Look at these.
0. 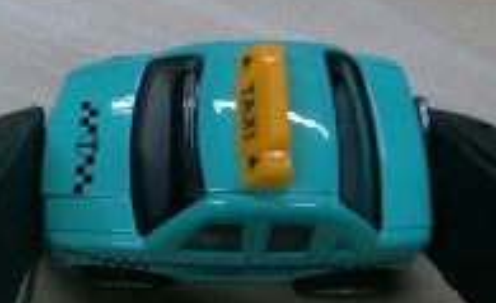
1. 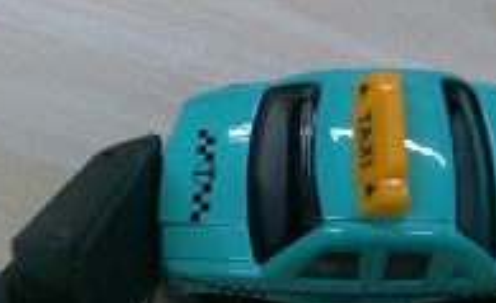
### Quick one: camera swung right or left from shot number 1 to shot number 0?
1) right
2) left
1) right

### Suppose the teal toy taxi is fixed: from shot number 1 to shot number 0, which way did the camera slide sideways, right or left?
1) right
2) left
1) right

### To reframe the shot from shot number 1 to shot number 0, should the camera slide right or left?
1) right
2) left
1) right

